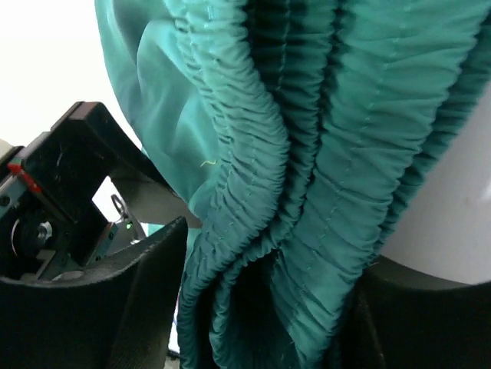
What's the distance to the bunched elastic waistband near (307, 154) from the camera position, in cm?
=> 8.9
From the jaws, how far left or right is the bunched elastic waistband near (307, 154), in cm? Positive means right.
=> 1.9
